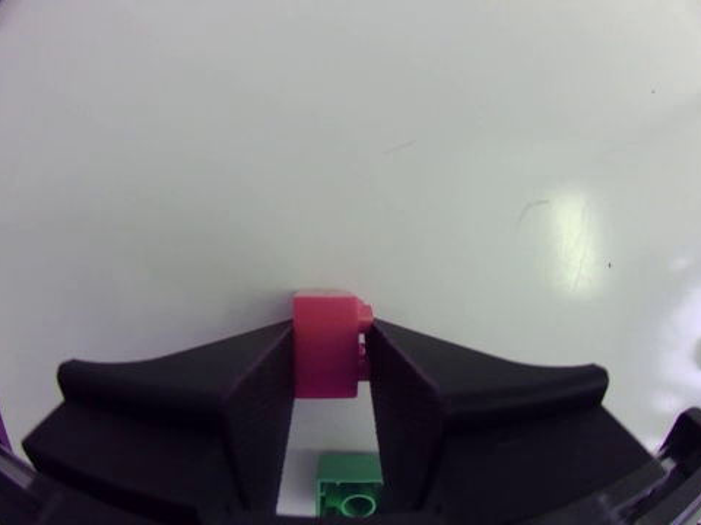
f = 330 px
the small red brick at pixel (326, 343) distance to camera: 11.3 centimeters
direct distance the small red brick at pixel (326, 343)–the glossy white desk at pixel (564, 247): 11.3 centimeters
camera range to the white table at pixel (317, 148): 12.9 centimeters
